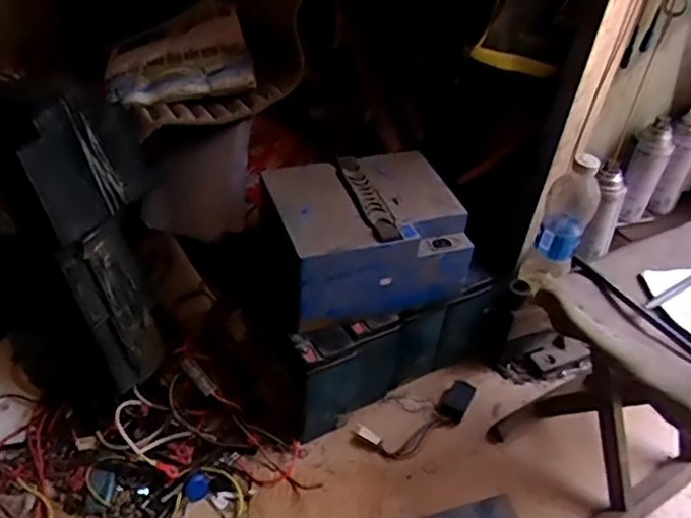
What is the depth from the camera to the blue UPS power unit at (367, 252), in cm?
83.7
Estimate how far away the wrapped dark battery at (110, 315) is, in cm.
80.0
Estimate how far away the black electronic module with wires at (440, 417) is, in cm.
91.4
